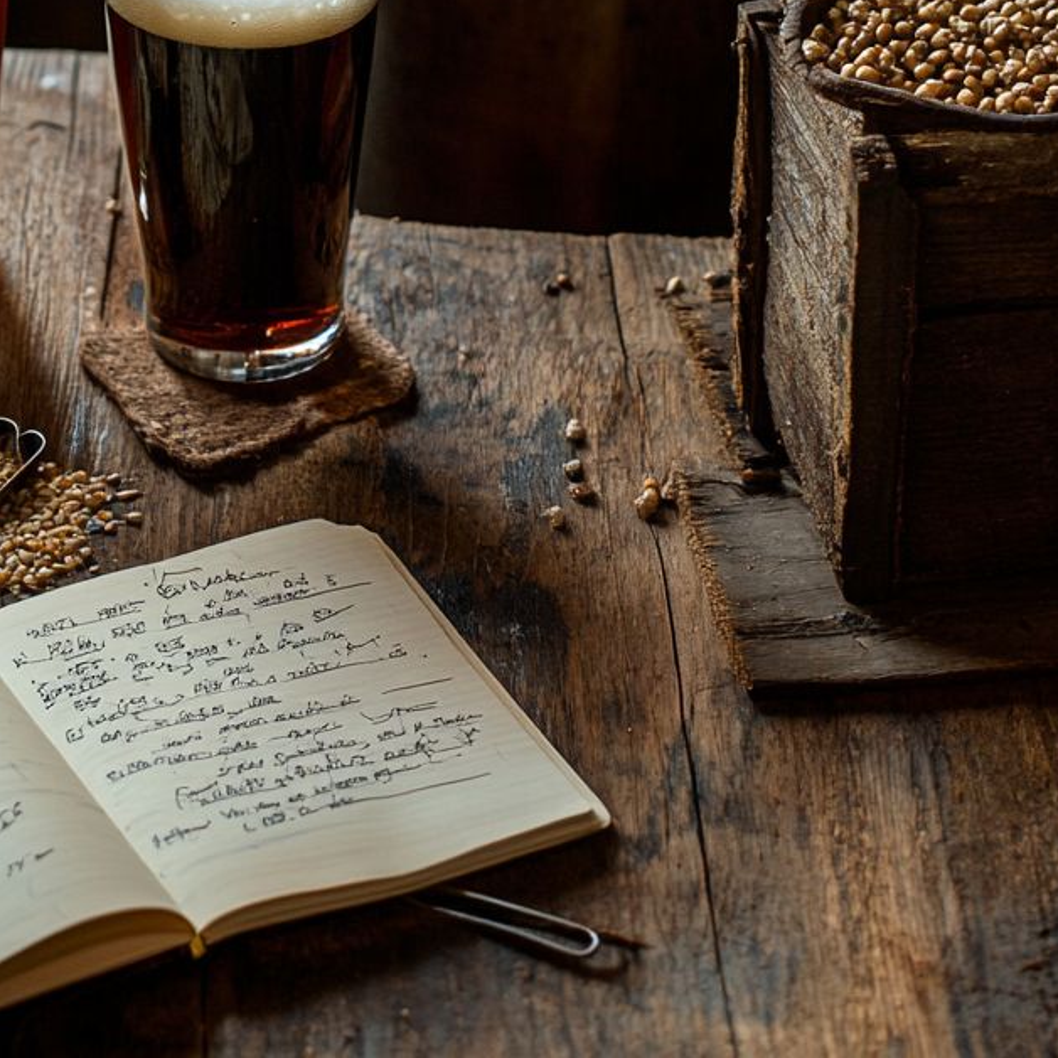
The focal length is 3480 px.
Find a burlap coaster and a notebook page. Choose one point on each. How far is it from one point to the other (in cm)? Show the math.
Burlap coaster: at (241, 408), depth: about 107.5 cm
Notebook page: at (282, 720), depth: about 94.4 cm
Offset across the image: about 8.0 cm
Depth offset = 107.5 - 94.4 = 13.1 cm
Total distance = sqrt(offset across the image^2 + depth offset^2) = sqrt(8.0^2 + 13.1^2) = 15.3 cm
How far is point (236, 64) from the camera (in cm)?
101.8
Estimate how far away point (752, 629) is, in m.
0.97
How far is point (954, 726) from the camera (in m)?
0.94
